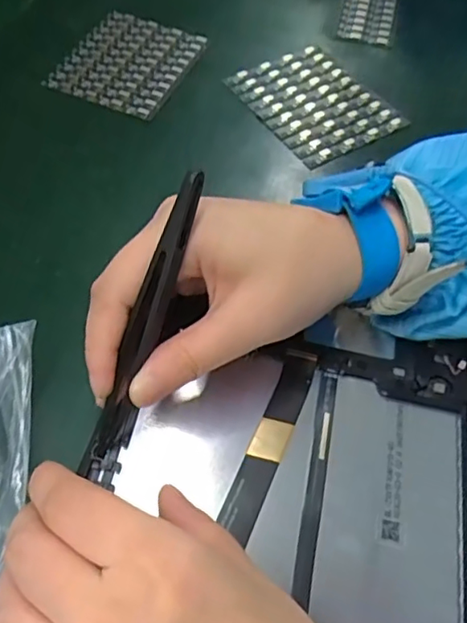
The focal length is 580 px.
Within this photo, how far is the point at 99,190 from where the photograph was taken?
1.102ft

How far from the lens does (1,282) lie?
0.29 metres

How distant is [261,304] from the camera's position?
207 mm

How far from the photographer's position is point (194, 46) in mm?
416

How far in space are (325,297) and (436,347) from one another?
7.5 centimetres

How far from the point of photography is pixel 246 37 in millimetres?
420

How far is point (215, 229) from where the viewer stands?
0.668 feet

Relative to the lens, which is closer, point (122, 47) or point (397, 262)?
point (397, 262)

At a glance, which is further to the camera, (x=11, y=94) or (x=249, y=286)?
(x=11, y=94)

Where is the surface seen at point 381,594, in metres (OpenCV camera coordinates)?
(0.053, 0.101, 0.207)

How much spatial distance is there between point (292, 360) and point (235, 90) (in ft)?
0.73

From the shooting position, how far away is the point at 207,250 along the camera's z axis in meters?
0.20

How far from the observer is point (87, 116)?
0.37 metres

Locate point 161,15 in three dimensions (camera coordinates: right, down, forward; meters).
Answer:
(-0.053, -0.213, 0.423)

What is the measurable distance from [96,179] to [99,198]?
0.02m

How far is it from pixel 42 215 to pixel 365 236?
18.5 centimetres

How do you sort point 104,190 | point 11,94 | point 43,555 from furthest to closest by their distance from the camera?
point 11,94 > point 104,190 > point 43,555

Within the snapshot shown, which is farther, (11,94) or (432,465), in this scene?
(11,94)

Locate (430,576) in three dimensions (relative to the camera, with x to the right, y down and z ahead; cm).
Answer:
(7.1, 9.6, 21.1)

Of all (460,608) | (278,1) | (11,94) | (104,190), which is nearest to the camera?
(460,608)

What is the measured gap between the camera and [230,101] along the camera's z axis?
0.39 meters

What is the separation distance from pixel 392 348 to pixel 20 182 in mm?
228

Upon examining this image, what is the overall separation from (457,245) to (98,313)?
0.15 meters
